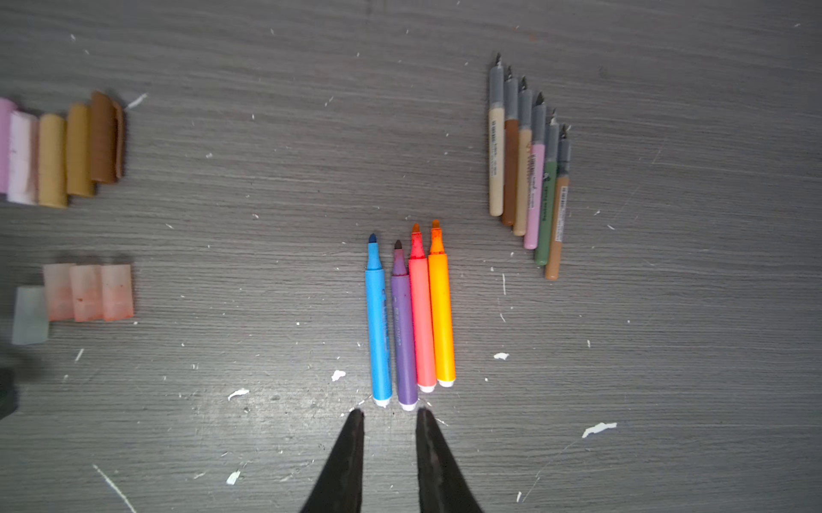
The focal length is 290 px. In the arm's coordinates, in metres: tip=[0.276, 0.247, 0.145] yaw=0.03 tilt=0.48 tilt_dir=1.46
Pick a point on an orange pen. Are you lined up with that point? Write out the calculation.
Orange pen: pixel (438, 259)
Spot straight below the gripper: (387, 332)
Gap right in the picture ≈ 0.040 m
Gap up in the picture ≈ 0.053 m
Picture right, in the arm's axes = (cos(yaw), sin(yaw)) = (cos(0.03), sin(0.03)) = (1.000, 0.030)
Picture up, in the arm's axes = (-sin(yaw), cos(yaw)) = (-0.030, 1.000)
Move = gap right × picture right + gap up × picture up = 0.040 × (1.000, 0.030) + 0.053 × (-0.030, 1.000) = (0.038, 0.054) m
Goal = tip + move = (0.276, 0.247) + (0.038, 0.054) = (0.314, 0.301) m
Length of the move = √(0.038² + 0.054²) = 0.066 m
Lined up (within 0.02 m)? 0.066 ≥ 0.02, so no
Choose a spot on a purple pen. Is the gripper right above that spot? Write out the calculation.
Purple pen: pixel (400, 282)
Spot straight below the gripper: (387, 332)
Gap right in the picture ≈ 0.011 m
Gap up in the picture ≈ 0.036 m
Picture right, in the arm's axes = (cos(yaw), sin(yaw)) = (cos(0.03), sin(0.03)) = (1.000, 0.030)
Picture up, in the arm's axes = (-sin(yaw), cos(yaw)) = (-0.030, 1.000)
Move = gap right × picture right + gap up × picture up = 0.011 × (1.000, 0.030) + 0.036 × (-0.030, 1.000) = (0.010, 0.036) m
Goal = tip + move = (0.276, 0.247) + (0.010, 0.036) = (0.286, 0.283) m
Length of the move = √(0.010² + 0.036²) = 0.037 m
Lined up (within 0.02 m)? 0.037 ≥ 0.02, so no
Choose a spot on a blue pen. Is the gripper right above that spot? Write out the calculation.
Blue pen: pixel (375, 275)
Spot straight below the gripper: (387, 332)
Gap right in the picture ≈ -0.009 m
Gap up in the picture ≈ 0.041 m
Picture right, in the arm's axes = (cos(yaw), sin(yaw)) = (cos(0.03), sin(0.03)) = (1.000, 0.030)
Picture up, in the arm's axes = (-sin(yaw), cos(yaw)) = (-0.030, 1.000)
Move = gap right × picture right + gap up × picture up = -0.009 × (1.000, 0.030) + 0.041 × (-0.030, 1.000) = (-0.010, 0.041) m
Goal = tip + move = (0.276, 0.247) + (-0.010, 0.041) = (0.266, 0.288) m
Length of the move = √((-0.010)² + 0.041²) = 0.042 m
Lined up (within 0.02 m)? 0.042 ≥ 0.02, so no
